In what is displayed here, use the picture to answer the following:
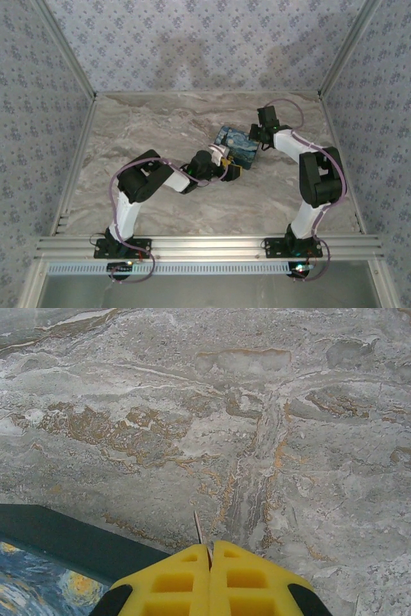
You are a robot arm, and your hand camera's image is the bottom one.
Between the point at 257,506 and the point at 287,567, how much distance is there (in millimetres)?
41

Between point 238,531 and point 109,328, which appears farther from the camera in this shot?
point 109,328

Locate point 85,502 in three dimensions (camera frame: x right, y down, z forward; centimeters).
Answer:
(-8.7, 2.9, 18.1)

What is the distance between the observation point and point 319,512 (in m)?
0.156

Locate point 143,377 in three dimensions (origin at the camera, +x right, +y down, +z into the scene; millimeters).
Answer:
(-49, -66, 194)

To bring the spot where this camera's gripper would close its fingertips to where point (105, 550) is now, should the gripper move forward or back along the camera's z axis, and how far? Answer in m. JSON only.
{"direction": "forward", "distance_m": 0.042}

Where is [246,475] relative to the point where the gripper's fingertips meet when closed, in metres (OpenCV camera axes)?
(0.026, -0.026, 0.074)

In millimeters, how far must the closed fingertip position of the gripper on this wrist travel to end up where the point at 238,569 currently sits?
23

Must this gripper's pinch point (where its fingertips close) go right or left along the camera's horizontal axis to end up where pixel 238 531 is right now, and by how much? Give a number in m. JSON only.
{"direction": "right", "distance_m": 0.020}

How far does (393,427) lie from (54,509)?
0.240m

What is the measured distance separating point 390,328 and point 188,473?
173 millimetres

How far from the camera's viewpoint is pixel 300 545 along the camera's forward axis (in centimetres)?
15.4

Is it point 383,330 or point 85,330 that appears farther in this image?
point 85,330

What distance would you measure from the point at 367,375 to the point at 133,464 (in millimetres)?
173

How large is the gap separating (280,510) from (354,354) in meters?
0.121

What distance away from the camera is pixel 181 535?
16.6cm

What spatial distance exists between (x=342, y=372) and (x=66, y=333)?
0.735 feet

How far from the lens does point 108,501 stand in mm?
178

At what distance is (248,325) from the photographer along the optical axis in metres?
0.189

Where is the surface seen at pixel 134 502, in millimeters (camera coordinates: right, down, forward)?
(-50, 28, 175)

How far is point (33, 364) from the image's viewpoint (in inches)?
8.34

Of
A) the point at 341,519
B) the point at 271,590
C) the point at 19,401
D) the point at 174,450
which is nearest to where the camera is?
the point at 271,590

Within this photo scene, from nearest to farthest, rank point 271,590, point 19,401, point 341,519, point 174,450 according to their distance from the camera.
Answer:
point 271,590, point 341,519, point 174,450, point 19,401

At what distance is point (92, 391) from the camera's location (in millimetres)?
198

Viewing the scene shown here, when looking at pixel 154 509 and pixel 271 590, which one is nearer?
pixel 271 590

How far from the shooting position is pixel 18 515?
0.490 ft

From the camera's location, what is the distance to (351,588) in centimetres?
14.6
